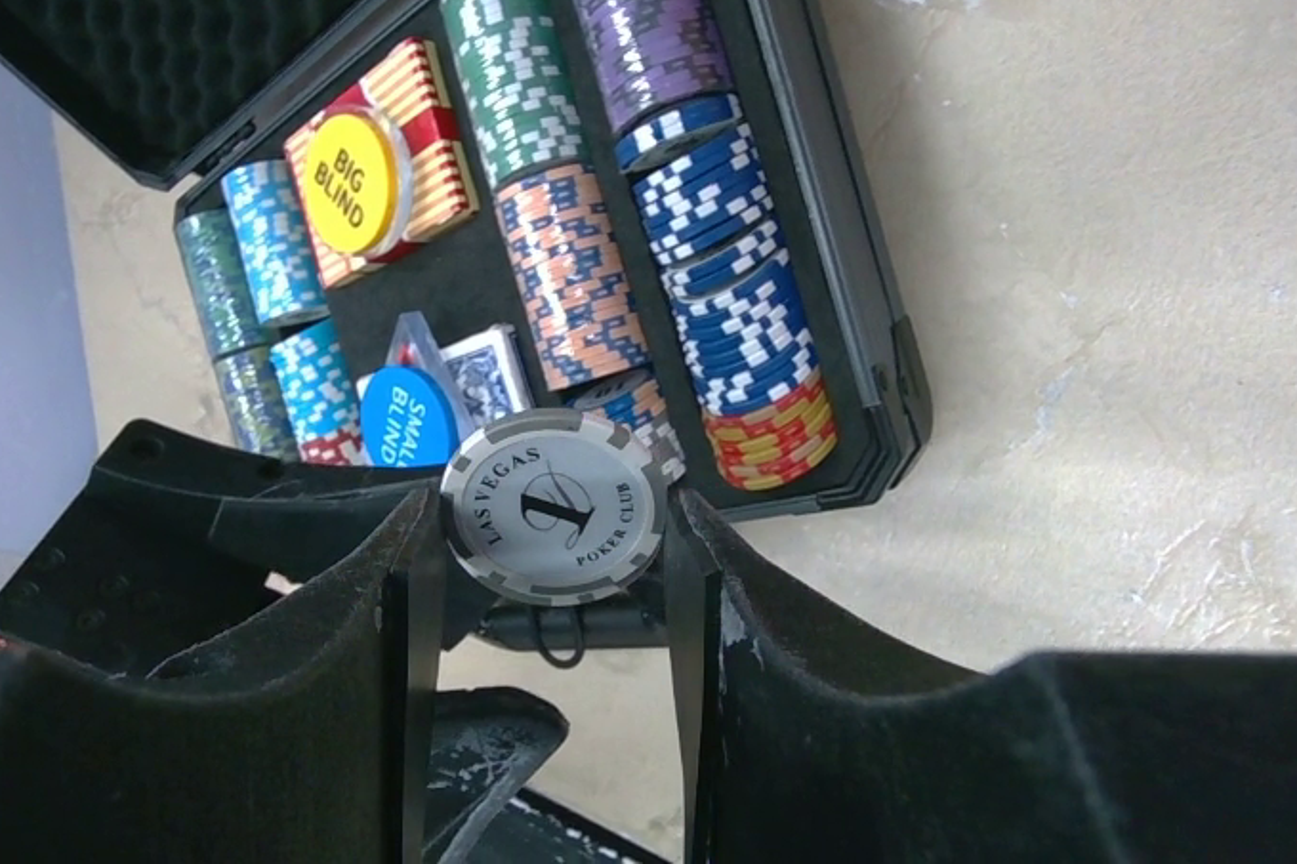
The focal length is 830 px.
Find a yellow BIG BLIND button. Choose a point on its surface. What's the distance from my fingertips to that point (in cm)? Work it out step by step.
Where the fingertips would meet: pixel (557, 504), depth ≈ 15.0 cm
Yellow BIG BLIND button: pixel (351, 191), depth ≈ 30.4 cm
Forward = object depth - fingertip depth = 30.4 - 15.0 = 15.4 cm
Right of the fingertips ≈ -7.7 cm
Down from the fingertips ≈ -9.9 cm
Distance = √(forward² + right² + down²) = √(15.4² + (-7.7)² + (-9.9)²) = 19.9 cm
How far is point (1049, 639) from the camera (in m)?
0.259
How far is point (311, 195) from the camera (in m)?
0.319
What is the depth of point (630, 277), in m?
0.265
